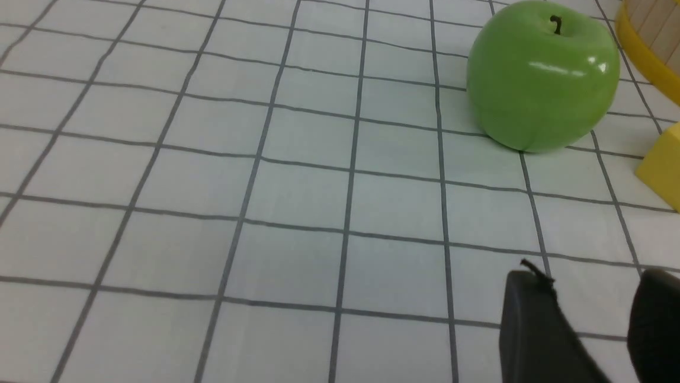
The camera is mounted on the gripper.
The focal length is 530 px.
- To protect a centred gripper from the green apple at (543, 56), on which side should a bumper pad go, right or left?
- right
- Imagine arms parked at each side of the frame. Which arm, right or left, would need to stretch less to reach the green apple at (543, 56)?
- right
